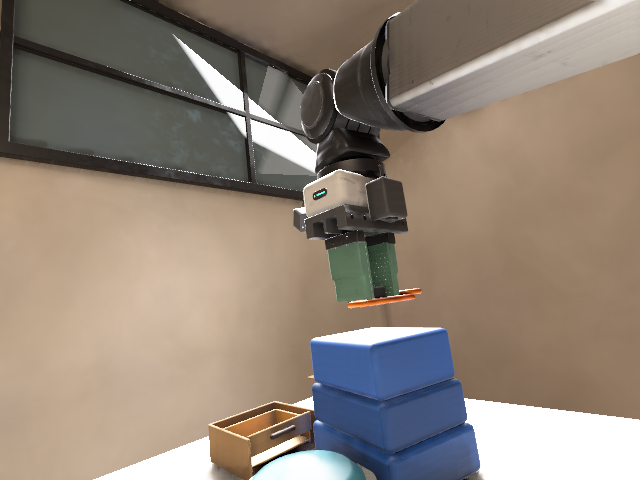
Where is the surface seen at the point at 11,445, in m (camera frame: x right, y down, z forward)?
(-0.822, 0.547, 0.914)

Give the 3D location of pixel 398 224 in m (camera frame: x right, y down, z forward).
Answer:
(0.078, -0.015, 0.342)

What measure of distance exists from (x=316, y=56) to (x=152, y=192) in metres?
1.233

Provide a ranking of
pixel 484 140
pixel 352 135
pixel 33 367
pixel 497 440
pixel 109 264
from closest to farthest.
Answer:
pixel 352 135 → pixel 497 440 → pixel 33 367 → pixel 109 264 → pixel 484 140

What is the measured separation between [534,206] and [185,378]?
5.326ft

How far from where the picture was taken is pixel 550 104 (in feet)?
4.968

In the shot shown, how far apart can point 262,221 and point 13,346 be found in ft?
3.173

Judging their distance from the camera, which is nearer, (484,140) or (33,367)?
(33,367)

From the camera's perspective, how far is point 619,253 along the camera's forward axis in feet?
4.366

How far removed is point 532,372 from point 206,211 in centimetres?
159.5

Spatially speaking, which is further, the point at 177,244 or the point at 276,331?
the point at 276,331

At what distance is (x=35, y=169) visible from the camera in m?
1.074

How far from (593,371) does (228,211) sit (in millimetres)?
1642

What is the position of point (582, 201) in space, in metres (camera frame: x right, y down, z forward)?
(1.086, -0.159, 1.420)

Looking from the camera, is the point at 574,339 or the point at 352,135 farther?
the point at 574,339

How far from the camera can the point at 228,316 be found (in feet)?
4.625

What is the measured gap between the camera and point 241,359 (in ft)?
4.623

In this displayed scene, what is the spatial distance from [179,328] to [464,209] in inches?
57.09

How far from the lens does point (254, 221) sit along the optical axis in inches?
62.81

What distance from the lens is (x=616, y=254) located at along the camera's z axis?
52.64 inches

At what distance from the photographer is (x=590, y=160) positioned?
1.405 meters

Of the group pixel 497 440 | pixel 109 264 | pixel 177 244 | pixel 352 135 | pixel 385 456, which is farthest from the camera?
pixel 177 244

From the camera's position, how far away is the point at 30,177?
3.482 ft
